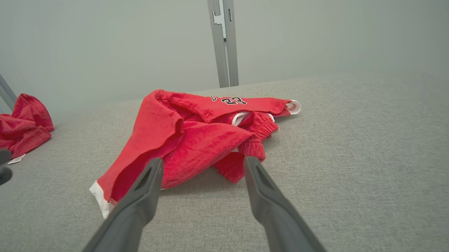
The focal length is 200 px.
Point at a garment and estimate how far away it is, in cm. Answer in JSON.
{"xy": [188, 136], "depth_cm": 23.5}
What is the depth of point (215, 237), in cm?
20.0
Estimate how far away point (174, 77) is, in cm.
79.7
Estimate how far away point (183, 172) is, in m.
0.218
